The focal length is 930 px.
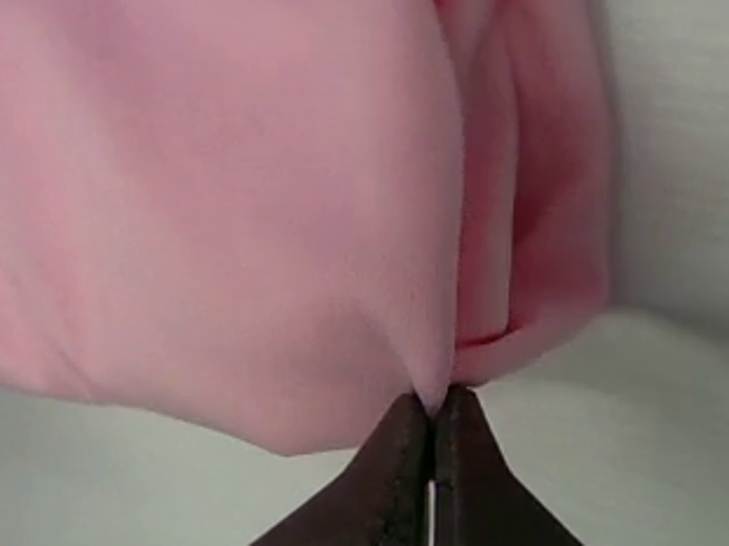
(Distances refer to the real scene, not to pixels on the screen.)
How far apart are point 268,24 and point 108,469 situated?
0.186m

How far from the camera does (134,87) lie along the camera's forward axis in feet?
0.560

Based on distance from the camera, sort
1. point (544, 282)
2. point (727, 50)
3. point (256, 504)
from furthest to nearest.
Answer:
point (256, 504) > point (544, 282) > point (727, 50)

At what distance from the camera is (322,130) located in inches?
5.72

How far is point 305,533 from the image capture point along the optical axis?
9.0 cm

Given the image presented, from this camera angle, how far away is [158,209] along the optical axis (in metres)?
0.171

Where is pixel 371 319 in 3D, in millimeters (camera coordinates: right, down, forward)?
(1, 7, 145)

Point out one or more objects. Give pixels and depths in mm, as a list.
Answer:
- pink cloth (139, 169): 173 mm

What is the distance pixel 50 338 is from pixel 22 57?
0.188ft

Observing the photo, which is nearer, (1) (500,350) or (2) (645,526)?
(1) (500,350)

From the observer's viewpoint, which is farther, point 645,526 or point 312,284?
point 645,526

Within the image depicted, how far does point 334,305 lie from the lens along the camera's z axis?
0.149 m

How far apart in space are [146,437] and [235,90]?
0.481 ft

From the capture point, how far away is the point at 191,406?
17.9 cm

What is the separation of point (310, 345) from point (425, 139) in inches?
1.60

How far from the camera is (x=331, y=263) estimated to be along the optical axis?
0.485 feet

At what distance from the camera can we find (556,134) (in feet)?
0.483

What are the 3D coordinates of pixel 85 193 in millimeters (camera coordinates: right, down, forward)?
(-53, -15, 184)
